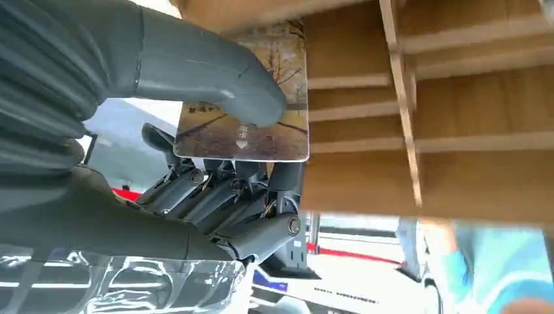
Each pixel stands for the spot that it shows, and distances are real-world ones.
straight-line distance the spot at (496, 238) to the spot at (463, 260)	96 mm
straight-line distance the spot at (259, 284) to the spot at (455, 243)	8461 mm
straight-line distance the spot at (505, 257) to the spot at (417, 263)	2728 mm
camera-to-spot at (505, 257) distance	685 mm
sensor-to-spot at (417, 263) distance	3068 mm
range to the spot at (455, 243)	724 mm
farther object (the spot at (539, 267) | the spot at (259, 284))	the spot at (259, 284)
